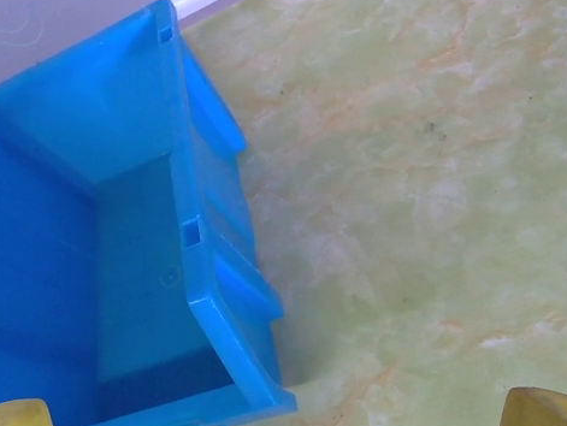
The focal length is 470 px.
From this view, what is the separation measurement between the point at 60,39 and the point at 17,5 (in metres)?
0.046

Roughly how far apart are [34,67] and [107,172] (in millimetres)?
103

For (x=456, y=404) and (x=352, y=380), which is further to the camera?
(x=352, y=380)

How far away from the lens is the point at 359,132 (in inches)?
13.13

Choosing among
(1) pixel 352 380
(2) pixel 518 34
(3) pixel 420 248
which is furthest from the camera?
(2) pixel 518 34

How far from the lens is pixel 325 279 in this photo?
29.1 cm

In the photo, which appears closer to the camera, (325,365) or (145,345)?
(325,365)

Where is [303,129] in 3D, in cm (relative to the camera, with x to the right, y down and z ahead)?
(1.5, -6.2, 35.1)

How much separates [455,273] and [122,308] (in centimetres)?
22.4

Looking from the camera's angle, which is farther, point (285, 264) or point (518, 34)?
point (518, 34)

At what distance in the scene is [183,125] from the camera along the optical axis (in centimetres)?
23.4

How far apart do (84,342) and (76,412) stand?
4.7 centimetres

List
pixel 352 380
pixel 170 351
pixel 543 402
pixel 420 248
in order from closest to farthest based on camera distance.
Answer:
1. pixel 543 402
2. pixel 352 380
3. pixel 420 248
4. pixel 170 351

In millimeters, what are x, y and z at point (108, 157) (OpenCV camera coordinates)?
(-139, -44, 370)

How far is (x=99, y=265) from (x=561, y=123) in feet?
1.077

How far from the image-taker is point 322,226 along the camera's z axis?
1.014ft

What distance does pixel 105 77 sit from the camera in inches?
12.29

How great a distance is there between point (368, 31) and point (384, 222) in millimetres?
167

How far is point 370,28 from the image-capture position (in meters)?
0.376

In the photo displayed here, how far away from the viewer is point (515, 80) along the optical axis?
0.312 metres

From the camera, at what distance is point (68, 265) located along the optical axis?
32.2 cm

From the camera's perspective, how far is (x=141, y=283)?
0.333m

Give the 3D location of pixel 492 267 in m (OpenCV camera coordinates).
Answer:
(0.116, 0.031, 0.262)
